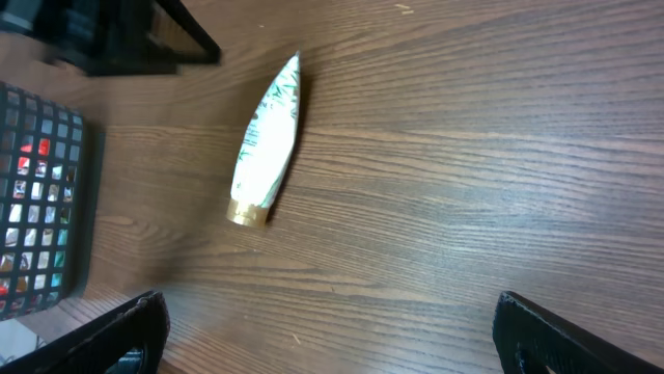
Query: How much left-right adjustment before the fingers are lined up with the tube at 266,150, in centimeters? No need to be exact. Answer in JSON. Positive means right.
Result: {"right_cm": -8}
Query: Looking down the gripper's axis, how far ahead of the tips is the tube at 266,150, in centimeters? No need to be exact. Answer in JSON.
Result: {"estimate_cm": 31}
